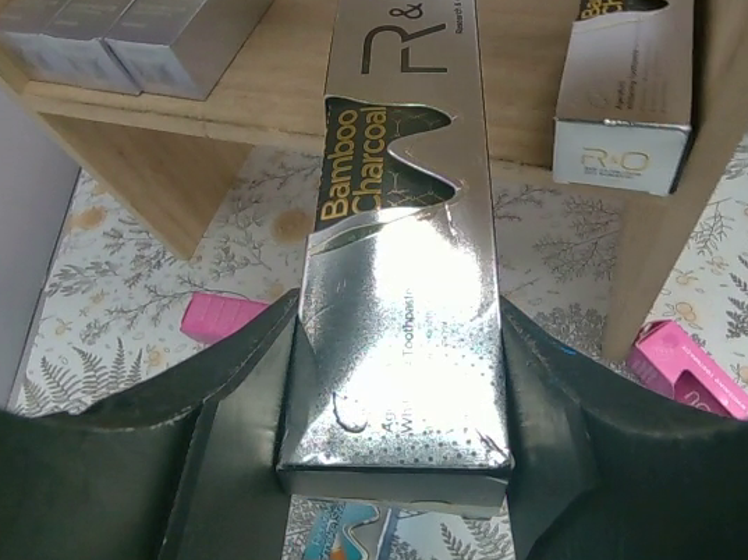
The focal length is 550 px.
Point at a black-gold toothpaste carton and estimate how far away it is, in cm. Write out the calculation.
Location: (626, 92)
Opposite edges: (570, 41), (693, 47)
Size in pixels = √((693 - 570)² + (47 - 41)²) = 123 px
True size ≈ 4.5 cm
Distance = focal length · true size / size in pixels = 550 · 4.5 / 123 = 20.1 cm
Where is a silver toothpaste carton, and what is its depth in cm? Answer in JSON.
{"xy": [18, 24], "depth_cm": 30.1}
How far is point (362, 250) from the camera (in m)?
0.131
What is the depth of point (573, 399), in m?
0.075
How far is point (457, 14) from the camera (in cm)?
17.8
